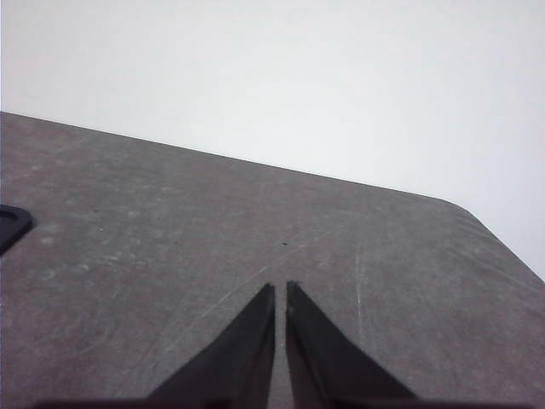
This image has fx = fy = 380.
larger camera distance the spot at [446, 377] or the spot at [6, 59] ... spot at [6, 59]
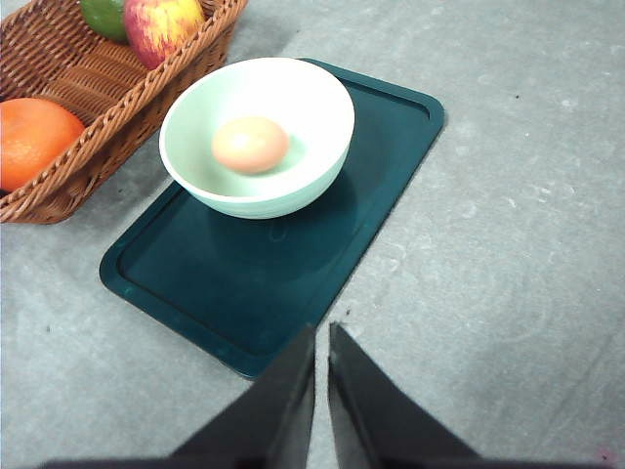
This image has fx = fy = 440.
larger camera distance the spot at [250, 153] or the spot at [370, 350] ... spot at [250, 153]
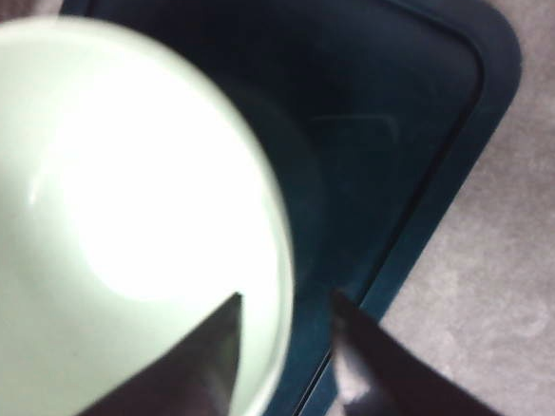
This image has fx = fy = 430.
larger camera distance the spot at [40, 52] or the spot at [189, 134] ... spot at [189, 134]
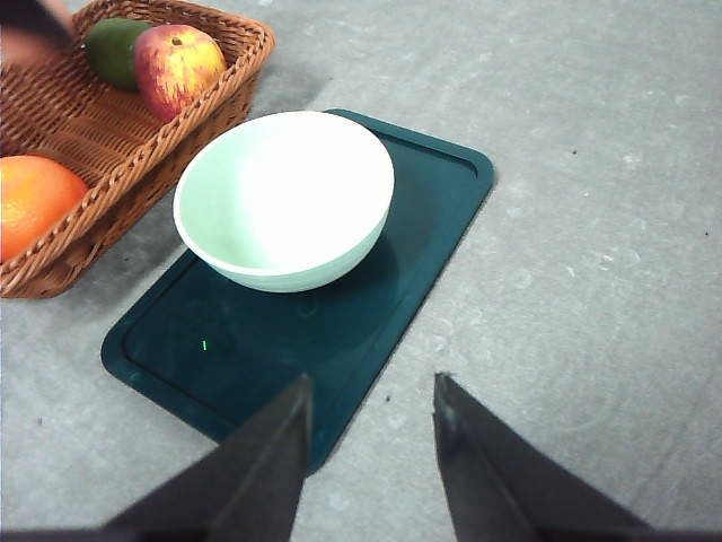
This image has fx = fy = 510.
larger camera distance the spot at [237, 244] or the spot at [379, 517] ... spot at [237, 244]
